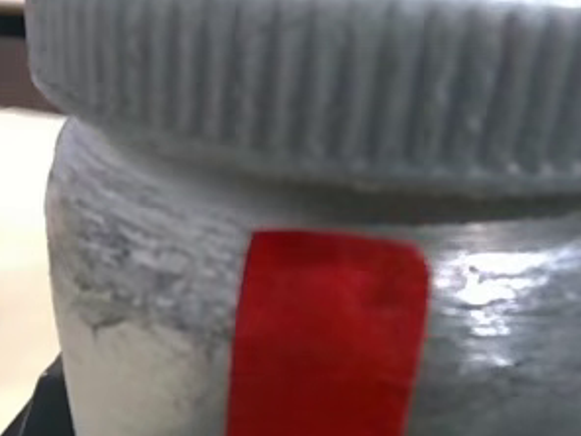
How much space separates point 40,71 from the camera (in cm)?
6.0

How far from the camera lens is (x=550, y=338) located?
0.05 metres

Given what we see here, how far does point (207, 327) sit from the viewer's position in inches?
2.06

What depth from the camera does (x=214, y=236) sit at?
0.05 meters

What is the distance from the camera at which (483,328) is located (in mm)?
53

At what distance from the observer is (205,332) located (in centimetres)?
5.2

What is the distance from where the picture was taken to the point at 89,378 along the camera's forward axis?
0.06 m

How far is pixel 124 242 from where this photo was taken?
0.179 feet
